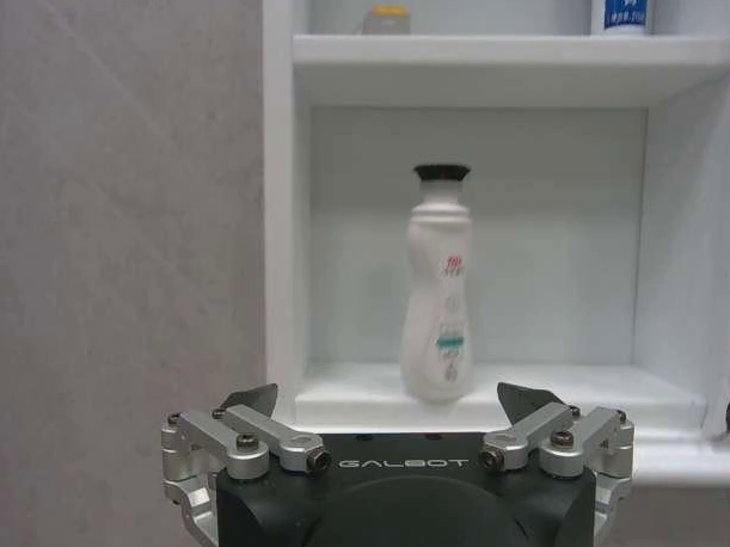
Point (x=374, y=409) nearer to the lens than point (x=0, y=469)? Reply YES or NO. YES
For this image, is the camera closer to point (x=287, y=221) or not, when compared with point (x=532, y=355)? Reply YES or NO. YES
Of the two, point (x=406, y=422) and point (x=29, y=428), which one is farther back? point (x=29, y=428)
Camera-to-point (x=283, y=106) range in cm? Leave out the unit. 27.8
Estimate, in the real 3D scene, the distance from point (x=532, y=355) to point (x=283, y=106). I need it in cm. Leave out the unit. 27.4
